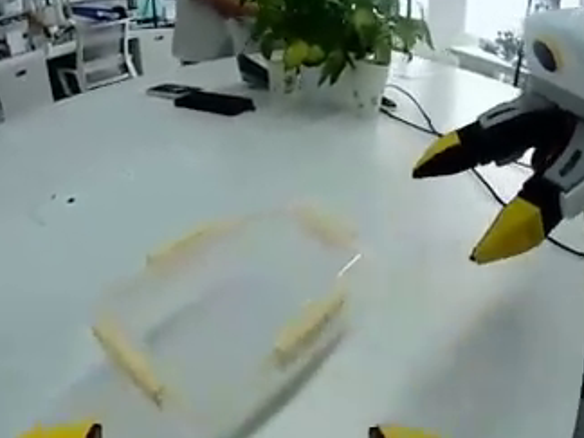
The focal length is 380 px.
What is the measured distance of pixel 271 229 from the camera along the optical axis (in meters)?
0.403

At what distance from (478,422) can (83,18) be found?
5.671 metres

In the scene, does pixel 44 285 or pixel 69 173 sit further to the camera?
pixel 69 173

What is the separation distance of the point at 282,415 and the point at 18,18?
5.837 meters

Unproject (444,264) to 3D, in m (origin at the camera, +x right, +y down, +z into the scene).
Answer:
(0.161, 0.044, 0.378)

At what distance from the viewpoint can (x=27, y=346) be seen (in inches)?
9.60

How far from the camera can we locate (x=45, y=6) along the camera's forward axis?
3610 millimetres

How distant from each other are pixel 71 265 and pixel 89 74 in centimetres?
314.1

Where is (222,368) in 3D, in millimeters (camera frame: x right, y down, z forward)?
(-48, 107, 256)

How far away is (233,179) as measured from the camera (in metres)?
0.497

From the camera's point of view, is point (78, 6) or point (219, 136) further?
point (78, 6)

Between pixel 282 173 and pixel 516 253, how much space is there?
36.0cm

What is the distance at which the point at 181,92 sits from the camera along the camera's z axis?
2.769 ft

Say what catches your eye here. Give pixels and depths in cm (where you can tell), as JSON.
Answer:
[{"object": "clear plastic container", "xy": [229, 303]}, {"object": "potted plant", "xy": [334, 24], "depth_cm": 67.7}]

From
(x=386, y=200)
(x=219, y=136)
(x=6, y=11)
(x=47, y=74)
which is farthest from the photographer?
(x=6, y=11)

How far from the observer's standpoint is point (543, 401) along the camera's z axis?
239 millimetres

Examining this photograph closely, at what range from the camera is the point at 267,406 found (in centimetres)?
23.3

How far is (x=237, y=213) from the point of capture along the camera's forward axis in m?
0.426
